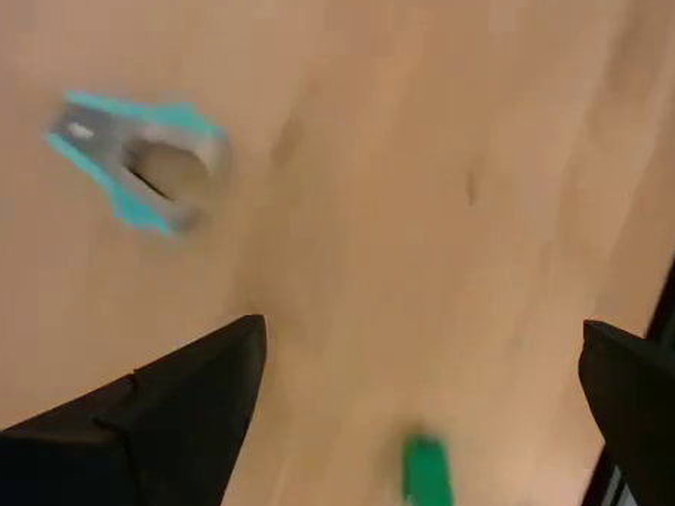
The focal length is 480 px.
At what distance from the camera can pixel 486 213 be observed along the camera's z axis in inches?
8.91

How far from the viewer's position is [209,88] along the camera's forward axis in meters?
0.188

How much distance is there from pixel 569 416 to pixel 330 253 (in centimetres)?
16.9

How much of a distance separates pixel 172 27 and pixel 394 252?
125 mm

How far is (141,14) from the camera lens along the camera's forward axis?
179mm

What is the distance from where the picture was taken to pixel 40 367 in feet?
0.612

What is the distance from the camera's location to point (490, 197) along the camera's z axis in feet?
0.741

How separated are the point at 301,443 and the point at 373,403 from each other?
0.037 meters

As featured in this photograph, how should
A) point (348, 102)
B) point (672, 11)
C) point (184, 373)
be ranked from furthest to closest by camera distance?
point (672, 11)
point (348, 102)
point (184, 373)

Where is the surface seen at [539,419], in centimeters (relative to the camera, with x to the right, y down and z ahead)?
(11.1, 9.1, 25.3)

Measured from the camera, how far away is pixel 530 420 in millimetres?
252

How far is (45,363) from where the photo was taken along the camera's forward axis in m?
0.187

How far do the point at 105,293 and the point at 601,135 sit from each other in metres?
0.242

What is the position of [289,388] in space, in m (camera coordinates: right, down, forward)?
(-0.021, 0.060, 0.213)

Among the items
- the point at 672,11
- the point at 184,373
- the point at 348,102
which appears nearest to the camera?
the point at 184,373

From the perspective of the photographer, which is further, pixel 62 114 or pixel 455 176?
pixel 455 176

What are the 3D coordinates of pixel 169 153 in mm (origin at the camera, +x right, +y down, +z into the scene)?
(-60, -36, 178)

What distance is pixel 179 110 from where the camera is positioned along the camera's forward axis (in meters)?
0.186

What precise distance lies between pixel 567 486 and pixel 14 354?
28.3cm

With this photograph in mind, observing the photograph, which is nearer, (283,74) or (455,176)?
(283,74)

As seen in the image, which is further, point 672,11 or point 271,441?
point 672,11

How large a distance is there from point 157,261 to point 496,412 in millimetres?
181

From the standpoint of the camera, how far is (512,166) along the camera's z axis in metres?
0.227
